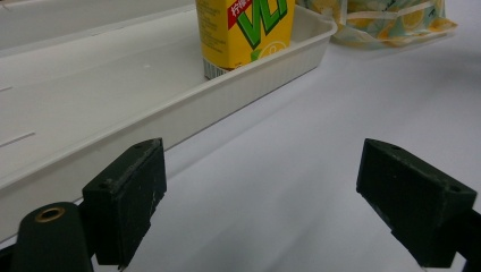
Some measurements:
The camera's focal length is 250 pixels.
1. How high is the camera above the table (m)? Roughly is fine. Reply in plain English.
The camera is 0.14 m above the table.
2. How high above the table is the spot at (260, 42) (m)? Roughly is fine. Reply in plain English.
The spot at (260, 42) is 0.04 m above the table.
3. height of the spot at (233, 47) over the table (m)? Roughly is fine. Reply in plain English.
Measured up from the table, the spot at (233, 47) is at 0.05 m.
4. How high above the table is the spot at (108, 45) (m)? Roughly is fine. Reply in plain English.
Measured up from the table, the spot at (108, 45) is at 0.00 m.
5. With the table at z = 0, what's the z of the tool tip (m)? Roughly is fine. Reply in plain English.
The tool tip's height over the table is 0.05 m.
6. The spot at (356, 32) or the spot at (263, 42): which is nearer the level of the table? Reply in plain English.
Of the spot at (356, 32) and the spot at (263, 42), the spot at (356, 32) is lower.
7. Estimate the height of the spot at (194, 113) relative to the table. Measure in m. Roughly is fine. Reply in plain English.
Measured up from the table, the spot at (194, 113) is at 0.02 m.
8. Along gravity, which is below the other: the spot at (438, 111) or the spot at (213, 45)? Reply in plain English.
Of the spot at (438, 111) and the spot at (213, 45), the spot at (438, 111) is lower.
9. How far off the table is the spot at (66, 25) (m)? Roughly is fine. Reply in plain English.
The spot at (66, 25) is 0.02 m above the table.
